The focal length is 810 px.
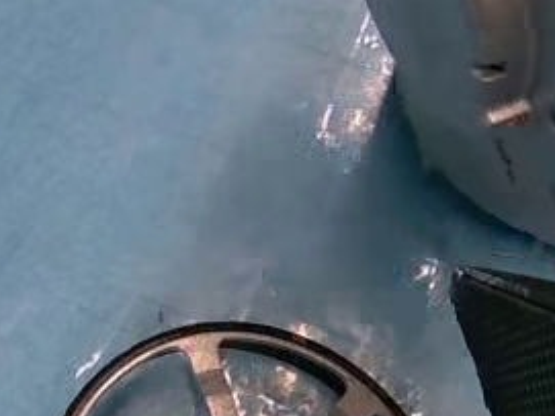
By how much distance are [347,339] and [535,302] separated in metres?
0.114

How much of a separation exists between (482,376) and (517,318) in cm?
1.4

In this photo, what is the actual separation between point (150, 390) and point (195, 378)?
1.5 centimetres

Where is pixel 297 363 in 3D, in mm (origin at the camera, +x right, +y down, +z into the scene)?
(4, 35, 187)

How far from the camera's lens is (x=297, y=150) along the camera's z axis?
225 mm

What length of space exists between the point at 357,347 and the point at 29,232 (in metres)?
0.091

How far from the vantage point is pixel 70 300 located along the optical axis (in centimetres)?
19.9

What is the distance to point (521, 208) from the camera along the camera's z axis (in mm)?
185

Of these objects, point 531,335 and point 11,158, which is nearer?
point 531,335

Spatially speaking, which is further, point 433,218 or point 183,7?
point 183,7

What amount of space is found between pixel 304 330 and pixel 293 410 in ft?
0.085

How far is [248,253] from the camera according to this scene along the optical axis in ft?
0.701

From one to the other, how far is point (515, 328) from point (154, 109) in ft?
0.498

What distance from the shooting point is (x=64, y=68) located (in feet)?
0.766

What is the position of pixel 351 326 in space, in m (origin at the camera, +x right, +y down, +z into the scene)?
(0.017, 0.029, 0.206)

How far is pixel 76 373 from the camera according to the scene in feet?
0.627

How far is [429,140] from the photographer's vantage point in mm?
191

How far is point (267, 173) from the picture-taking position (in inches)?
8.76

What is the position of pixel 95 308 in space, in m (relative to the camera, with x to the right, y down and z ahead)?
(-0.046, 0.025, 0.199)

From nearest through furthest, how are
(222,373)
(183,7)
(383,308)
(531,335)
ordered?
(531,335) → (222,373) → (383,308) → (183,7)

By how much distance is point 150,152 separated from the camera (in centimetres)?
22.4

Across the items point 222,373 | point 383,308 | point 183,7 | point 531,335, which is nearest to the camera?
point 531,335

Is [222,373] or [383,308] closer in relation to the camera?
[222,373]
